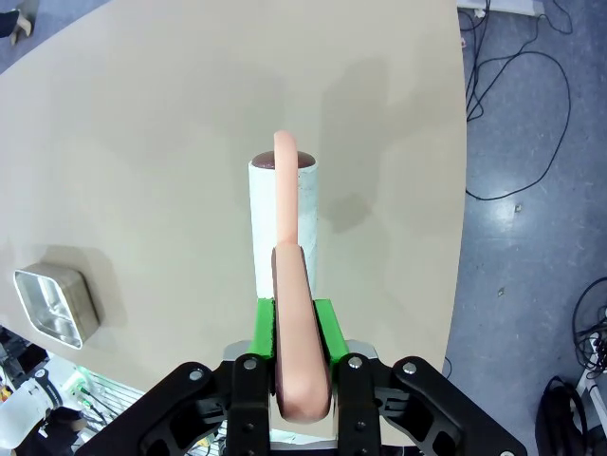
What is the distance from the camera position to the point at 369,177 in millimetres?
311

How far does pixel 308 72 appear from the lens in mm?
293

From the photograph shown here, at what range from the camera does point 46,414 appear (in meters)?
0.703

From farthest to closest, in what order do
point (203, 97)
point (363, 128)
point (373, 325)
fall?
point (373, 325) → point (203, 97) → point (363, 128)

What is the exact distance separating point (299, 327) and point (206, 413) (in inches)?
1.95

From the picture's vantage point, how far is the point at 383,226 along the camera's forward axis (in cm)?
32.2

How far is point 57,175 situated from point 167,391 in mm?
489

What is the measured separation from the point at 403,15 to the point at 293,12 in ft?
0.334

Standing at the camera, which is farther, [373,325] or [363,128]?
[373,325]

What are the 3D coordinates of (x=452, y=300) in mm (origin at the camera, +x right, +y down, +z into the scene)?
(152, 68, 326)

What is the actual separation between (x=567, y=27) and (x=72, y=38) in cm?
136.9

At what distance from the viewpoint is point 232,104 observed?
322 millimetres

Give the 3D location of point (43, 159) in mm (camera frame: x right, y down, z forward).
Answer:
(-413, -118, 423)

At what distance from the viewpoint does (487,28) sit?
871 millimetres

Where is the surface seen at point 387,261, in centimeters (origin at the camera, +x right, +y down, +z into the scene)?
(8.2, 2.7, 33.3)

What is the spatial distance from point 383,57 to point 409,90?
3.7 cm

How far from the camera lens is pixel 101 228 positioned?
42.6cm

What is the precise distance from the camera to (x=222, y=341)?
16.73 inches

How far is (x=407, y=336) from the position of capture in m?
0.354

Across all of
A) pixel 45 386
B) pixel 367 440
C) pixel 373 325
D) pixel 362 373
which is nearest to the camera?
pixel 367 440

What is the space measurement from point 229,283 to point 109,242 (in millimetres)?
194

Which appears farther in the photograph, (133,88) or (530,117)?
(530,117)

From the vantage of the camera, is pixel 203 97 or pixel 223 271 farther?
pixel 223 271
